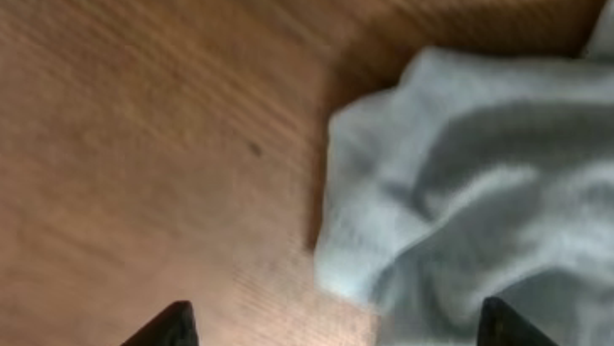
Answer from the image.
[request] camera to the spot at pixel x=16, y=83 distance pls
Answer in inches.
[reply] approx. 4.4 inches
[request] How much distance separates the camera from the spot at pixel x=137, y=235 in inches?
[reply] approx. 5.2 inches
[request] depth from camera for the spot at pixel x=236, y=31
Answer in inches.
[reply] approx. 4.6 inches
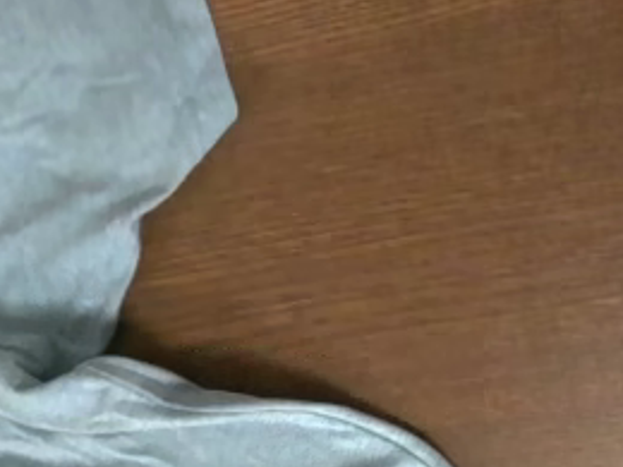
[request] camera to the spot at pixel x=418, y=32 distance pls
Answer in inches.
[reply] approx. 10.7 inches
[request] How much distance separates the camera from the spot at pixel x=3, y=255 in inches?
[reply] approx. 11.8 inches
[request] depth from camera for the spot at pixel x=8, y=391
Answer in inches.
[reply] approx. 11.8 inches
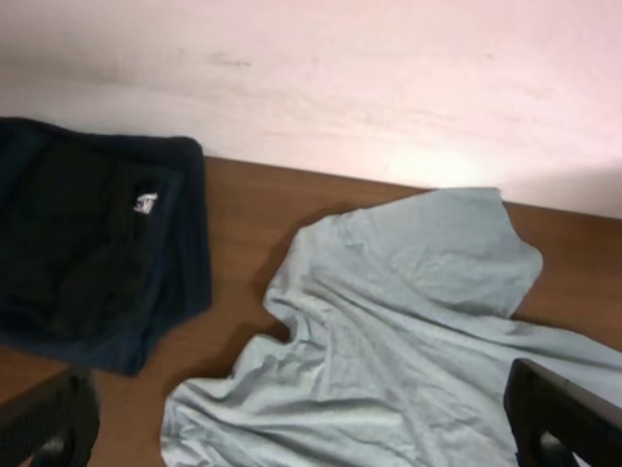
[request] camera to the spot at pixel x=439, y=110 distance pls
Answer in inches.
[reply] approx. 16.2 inches
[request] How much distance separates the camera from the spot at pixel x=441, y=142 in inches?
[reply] approx. 18.1 inches
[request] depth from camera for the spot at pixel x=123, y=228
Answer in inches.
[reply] approx. 16.8 inches
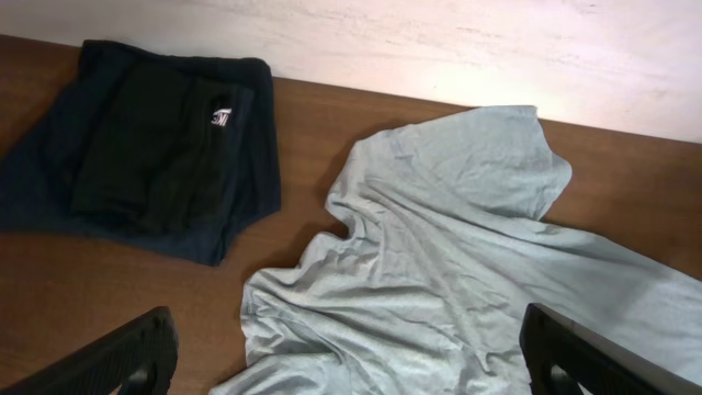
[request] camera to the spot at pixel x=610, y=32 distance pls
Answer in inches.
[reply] approx. 14.1 inches
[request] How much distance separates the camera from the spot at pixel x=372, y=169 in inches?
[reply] approx. 19.0 inches
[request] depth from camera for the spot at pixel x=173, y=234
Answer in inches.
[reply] approx. 15.5 inches
